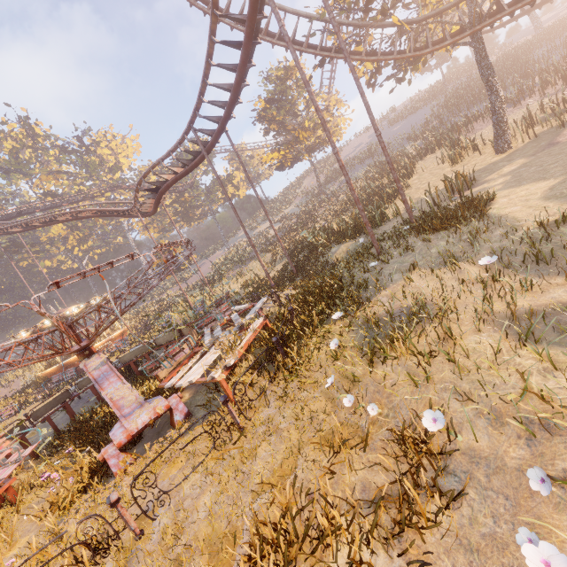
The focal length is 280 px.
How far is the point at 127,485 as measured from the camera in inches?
208

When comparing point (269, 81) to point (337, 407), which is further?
point (269, 81)

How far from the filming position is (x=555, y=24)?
43.2 m

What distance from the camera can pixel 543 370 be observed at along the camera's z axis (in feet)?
10.6

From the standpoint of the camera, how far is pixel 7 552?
518 cm

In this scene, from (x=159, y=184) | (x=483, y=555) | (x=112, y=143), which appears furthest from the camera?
(x=112, y=143)

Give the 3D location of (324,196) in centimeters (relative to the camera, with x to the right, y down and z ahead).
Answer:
(527, -1116, 3625)

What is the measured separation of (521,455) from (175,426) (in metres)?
6.29

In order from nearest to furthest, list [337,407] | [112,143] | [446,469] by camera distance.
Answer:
[446,469] → [337,407] → [112,143]

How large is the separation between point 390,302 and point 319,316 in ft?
6.50

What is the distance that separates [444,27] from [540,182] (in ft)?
42.9

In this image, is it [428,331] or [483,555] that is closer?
[483,555]

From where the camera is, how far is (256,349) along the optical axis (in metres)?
8.55

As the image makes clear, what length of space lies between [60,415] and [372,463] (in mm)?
16041

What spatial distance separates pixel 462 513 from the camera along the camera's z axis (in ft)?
9.10

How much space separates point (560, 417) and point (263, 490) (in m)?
3.35

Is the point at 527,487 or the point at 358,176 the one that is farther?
the point at 358,176

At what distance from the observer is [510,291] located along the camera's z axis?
5.09m

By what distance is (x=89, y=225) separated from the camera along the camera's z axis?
5384 centimetres

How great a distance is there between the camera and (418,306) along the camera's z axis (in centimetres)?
607

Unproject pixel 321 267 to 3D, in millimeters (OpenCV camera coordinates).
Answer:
(2015, -830, 15172)

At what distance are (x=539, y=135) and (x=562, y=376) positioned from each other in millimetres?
18541

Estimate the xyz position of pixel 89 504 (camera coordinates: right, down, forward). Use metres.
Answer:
(-3.63, 4.12, 5.29)
